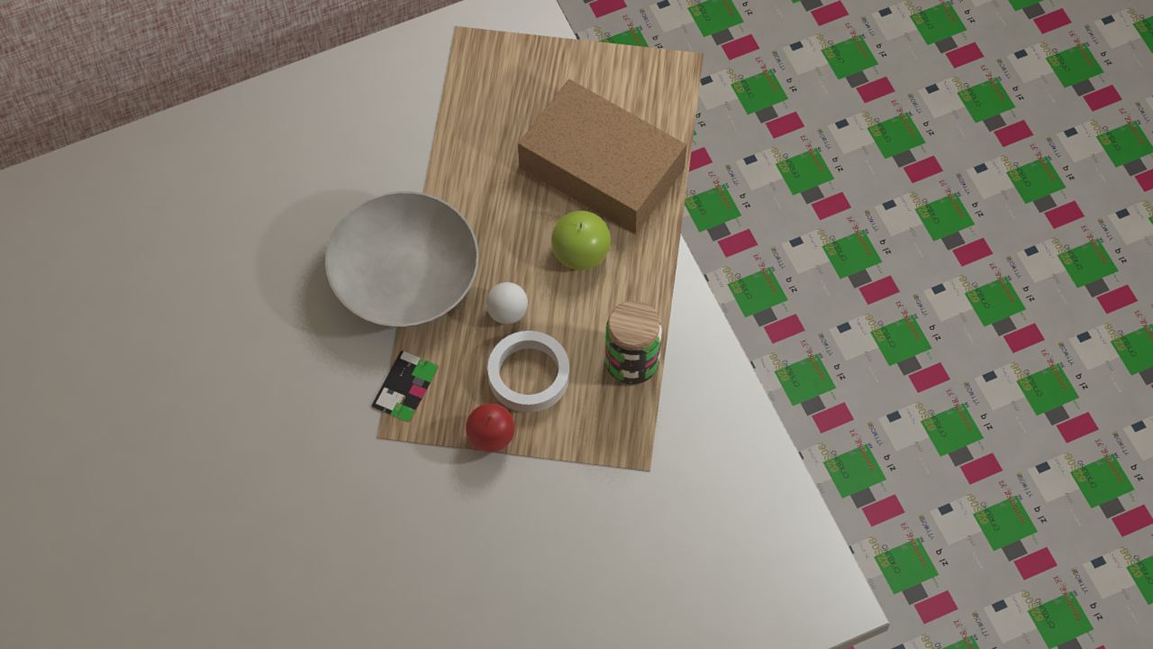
**Camera-to-bowl at <402, 259> range in feet? No need to be exact. Number only.**
9

**Please report the distance between the lens and the jar at <632, 342>. [feet] No need to be exact. Number only.**
9

**Depth reading at the ball at <506, 303> in feet? No need to be exact. Number only.**
9

**The spot at pixel <413, 77> — depth in feet? No need to be exact. Number only.**
10

**So is the spot at pixel <193, 117> further from the camera than 20 feet, would you say?**
no

**How far does the spot at pixel <339, 363> lie from the point of view of this shot in feet? No need to be exact. Number only.**
9

**What distance is the spot at pixel <699, 604> from the camera at in feet? No need to be exact. Number only.**
9

**What's the depth of the spot at pixel <629, 114> in this frame in feet? No need to be exact. Number only.**
10

